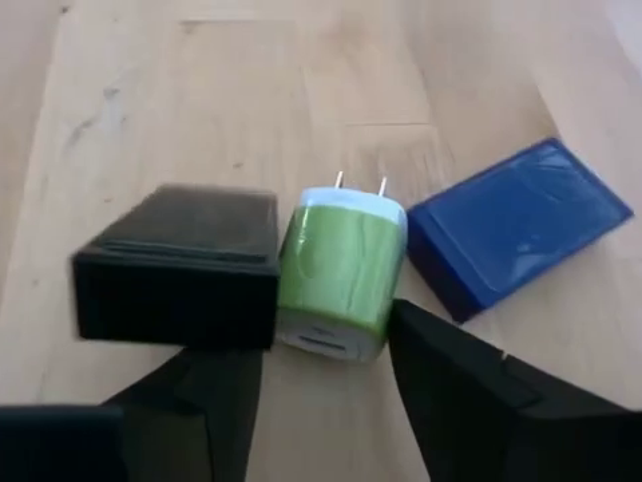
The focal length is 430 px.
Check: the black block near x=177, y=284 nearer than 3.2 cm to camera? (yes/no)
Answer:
No
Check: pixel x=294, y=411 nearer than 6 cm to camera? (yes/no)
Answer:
No
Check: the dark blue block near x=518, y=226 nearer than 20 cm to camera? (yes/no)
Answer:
Yes
